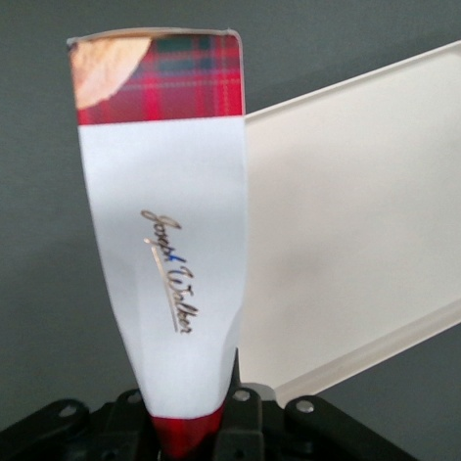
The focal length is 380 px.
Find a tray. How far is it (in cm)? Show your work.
Position in the image: (391, 229)
Opposite edges: (321, 90), (411, 346)
Apparent size = √((411 - 321)² + (346 - 90)²) = 271 px
Real size ≈ 26.1 cm
Distance from the camera = focal length · real size / apparent size = 380 · 26.1 / 271 = 36.6 cm
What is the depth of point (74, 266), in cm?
31.9
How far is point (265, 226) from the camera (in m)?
0.339
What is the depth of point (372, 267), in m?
0.360
